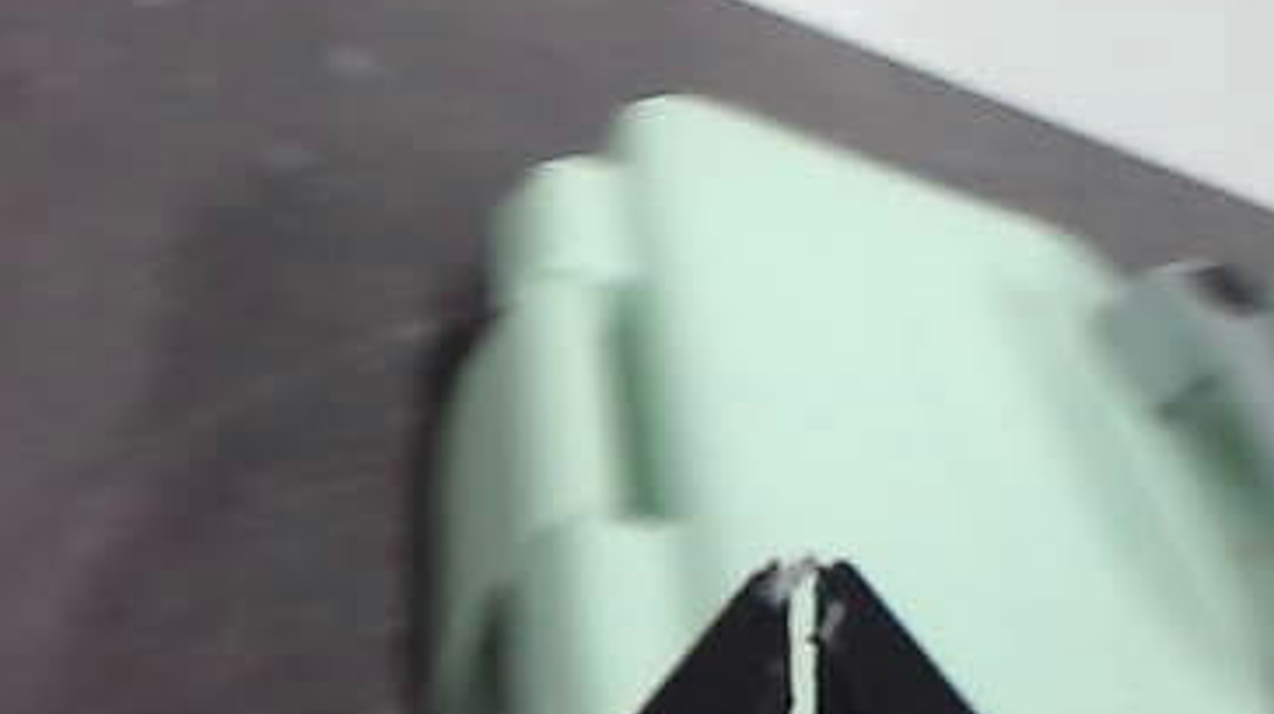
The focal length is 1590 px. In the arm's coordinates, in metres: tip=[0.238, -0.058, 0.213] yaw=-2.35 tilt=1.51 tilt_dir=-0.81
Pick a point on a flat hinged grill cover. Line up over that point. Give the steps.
Flat hinged grill cover: at (813, 411)
Where the gripper would land: below the image
Offset right in the image ≈ 0.044 m
Offset up in the image ≈ 0.193 m
Image right, in the arm's axes = (cos(yaw), sin(yaw)) = (cos(-2.35), sin(-2.35)) = (-0.703, -0.711)
Image up, in the arm's axes = (-sin(yaw), cos(yaw)) = (0.711, -0.703)
Move = offset right * image right + offset up * image up = 0.044 * (-0.703, -0.711) + 0.193 * (0.711, -0.703) = (0.106, -0.167) m
Goal = tip + move = (0.238, -0.058) + (0.106, -0.167) = (0.344, -0.225) m
Distance to move = sqrt(0.106^2 + (-0.167)^2) = 0.198 m
Lined up to begin with (within 0.02 m)? 0.198 >= 0.02, so no
